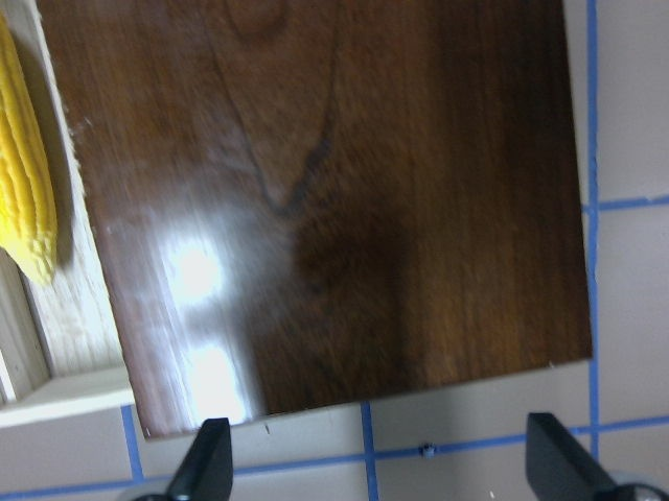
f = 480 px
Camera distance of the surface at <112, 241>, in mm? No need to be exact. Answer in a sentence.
The scene depth at the surface at <112, 241> is 253 mm.
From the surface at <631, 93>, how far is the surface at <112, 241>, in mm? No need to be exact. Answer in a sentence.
Taking depth into account, the surface at <631, 93> and the surface at <112, 241> are 481 mm apart.
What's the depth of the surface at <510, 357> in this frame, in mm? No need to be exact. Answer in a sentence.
The z-distance from the camera to the surface at <510, 357> is 276 mm.
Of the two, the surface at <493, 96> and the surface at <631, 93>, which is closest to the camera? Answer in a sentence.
Looking at the surface at <493, 96> and the surface at <631, 93>, what sits nearer the lens is the surface at <493, 96>.
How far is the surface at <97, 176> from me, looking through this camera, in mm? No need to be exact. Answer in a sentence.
From the lens, the surface at <97, 176> is about 247 mm away.
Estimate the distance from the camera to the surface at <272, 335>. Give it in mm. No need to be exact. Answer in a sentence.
The distance from the camera to the surface at <272, 335> comes out to 267 mm.
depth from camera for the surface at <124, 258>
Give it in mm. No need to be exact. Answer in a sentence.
Seen from the camera, the surface at <124, 258> lies at a depth of 255 mm.
